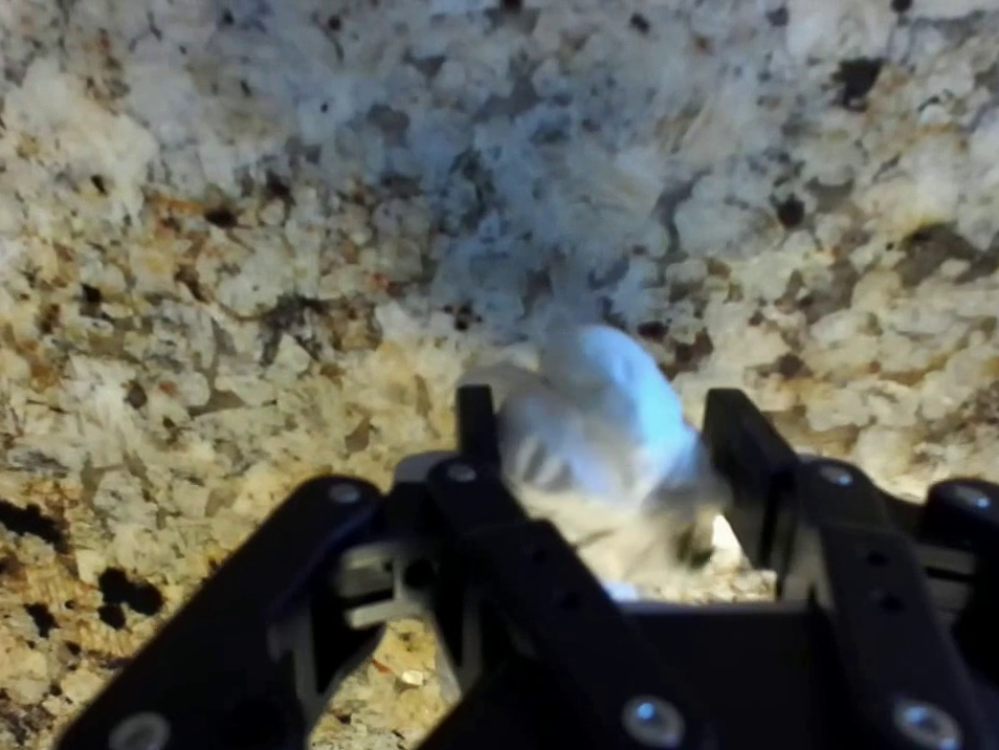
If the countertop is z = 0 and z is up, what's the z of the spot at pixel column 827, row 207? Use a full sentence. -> Relative to the countertop, the height of the spot at pixel column 827, row 207 is 0.0 inches.
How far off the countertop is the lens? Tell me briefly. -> The camera is 7.0 inches above the countertop.
